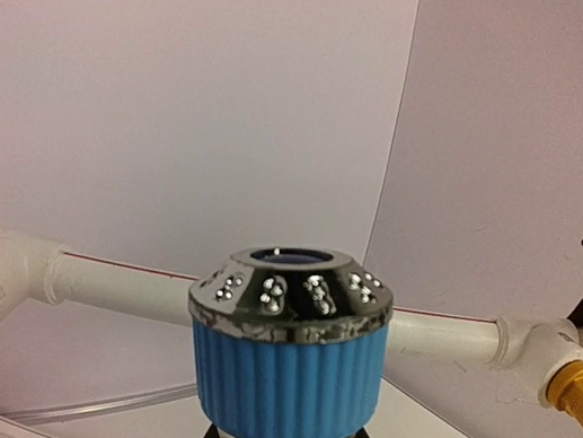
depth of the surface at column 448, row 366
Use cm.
About 69.6 cm
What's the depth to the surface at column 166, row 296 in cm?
About 16.7 cm
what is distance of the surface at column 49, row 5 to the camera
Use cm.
About 36.6 cm
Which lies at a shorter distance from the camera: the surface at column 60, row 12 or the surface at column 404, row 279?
The surface at column 60, row 12
